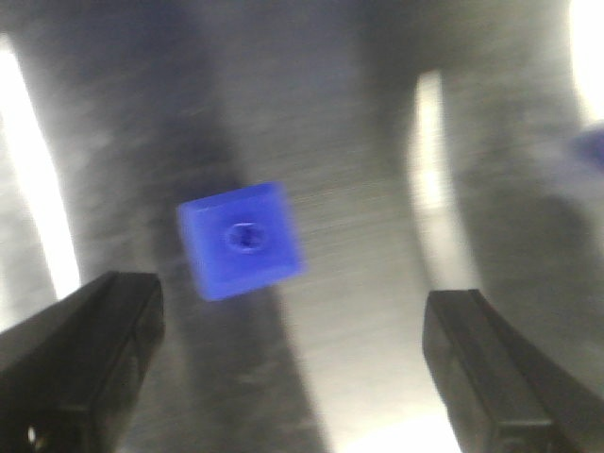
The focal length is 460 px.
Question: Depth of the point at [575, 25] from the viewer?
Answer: It's roughly 367 mm from the lens.

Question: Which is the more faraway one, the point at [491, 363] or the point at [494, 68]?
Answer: The point at [494, 68] is the more distant one.

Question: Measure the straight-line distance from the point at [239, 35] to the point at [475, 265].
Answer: Best guess: 212 mm.

